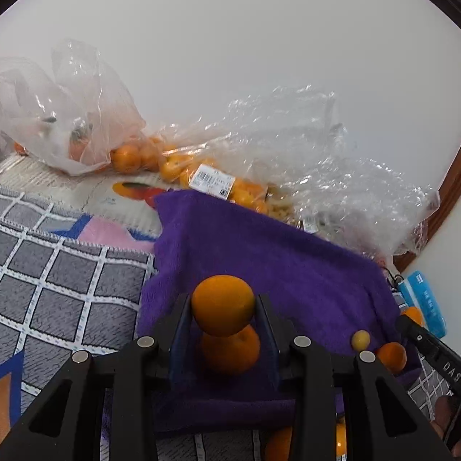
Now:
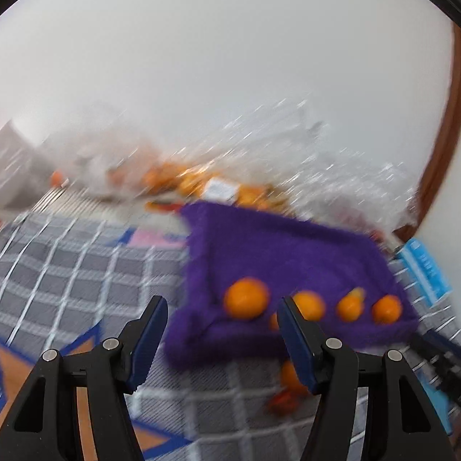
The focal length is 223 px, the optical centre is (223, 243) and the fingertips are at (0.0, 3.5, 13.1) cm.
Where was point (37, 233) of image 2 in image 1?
out of view
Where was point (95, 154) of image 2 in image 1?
[59, 111]
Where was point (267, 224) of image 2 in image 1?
[267, 232]
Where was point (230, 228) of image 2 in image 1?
[219, 230]
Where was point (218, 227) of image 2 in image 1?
[202, 227]
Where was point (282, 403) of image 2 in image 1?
out of view
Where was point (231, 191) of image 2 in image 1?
[224, 184]
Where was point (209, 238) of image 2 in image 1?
[188, 238]
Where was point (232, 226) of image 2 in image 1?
[221, 227]
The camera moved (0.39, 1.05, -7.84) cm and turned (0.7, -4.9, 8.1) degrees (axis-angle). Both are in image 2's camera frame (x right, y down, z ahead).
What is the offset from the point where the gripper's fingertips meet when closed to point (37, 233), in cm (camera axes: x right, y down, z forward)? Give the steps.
Same point in image 1: out of view, so can't triangulate
Depth by eye: about 21.9 cm
Right of the camera: about -24.7 cm
Down from the camera: about -1.3 cm
From the fingertips = (right, down, depth) - fingertips = (-24.7, -1.3, 21.9) - (0.0, 3.5, 13.1) = (-24.7, -4.8, 8.8) cm
Between the fingers? no
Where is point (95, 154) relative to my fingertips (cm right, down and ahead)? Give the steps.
Same point in image 1: (59, 111)
Lens distortion: too large to triangulate
Depth by eye: about 24.1 cm
Right of the camera: about -16.8 cm
Down from the camera: about -11.7 cm
From the fingertips = (right, down, depth) - fingertips = (-16.8, -11.7, 24.1) - (0.0, 3.5, 13.1) = (-16.8, -15.2, 11.0) cm
Between the fingers? no
